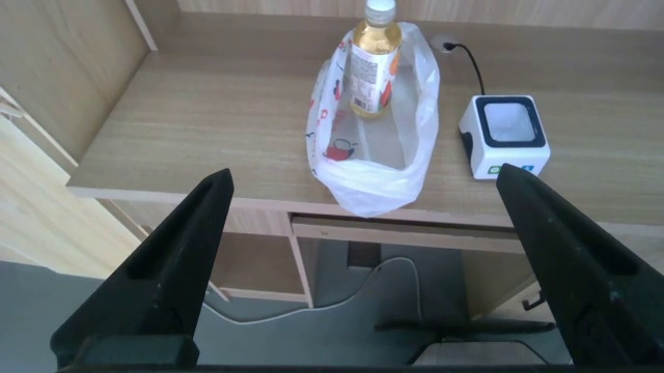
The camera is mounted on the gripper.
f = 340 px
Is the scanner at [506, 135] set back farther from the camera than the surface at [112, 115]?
no
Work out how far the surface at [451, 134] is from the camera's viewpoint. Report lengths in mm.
559mm
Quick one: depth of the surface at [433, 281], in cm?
114.2cm
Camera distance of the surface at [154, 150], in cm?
53.9cm
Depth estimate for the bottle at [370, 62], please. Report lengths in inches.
19.1in
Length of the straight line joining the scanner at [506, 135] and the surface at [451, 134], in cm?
9.6cm
